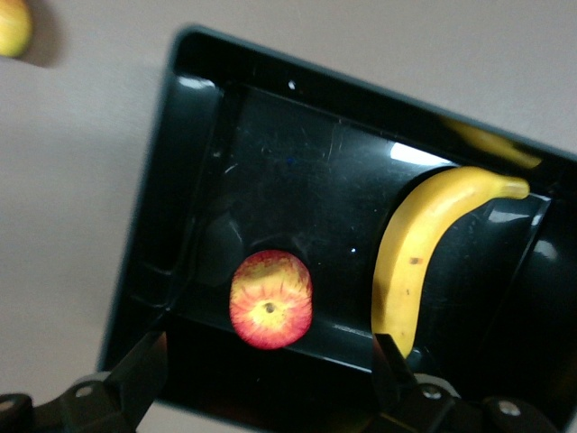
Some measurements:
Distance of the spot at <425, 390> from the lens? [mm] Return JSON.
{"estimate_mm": 106}

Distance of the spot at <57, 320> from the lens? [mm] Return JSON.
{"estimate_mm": 342}

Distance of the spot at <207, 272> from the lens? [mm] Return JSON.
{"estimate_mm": 326}

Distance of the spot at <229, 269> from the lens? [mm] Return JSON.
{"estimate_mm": 324}

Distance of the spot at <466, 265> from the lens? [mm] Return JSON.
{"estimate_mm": 318}

